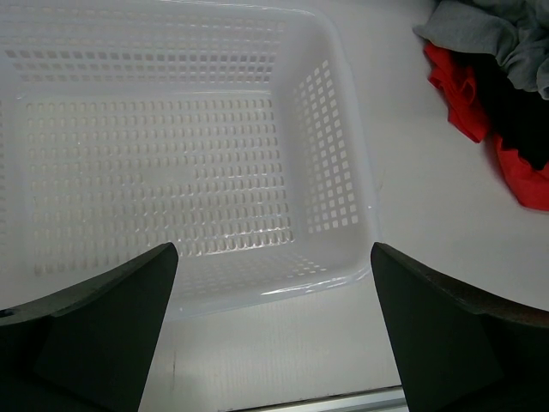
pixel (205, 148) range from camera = 37 cm
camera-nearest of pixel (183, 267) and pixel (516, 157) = pixel (183, 267)
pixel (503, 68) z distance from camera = 43 cm
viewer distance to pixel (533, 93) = 44 cm
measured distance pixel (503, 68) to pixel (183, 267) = 47 cm
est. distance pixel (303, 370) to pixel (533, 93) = 46 cm
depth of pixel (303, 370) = 36 cm
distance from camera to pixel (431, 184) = 45 cm
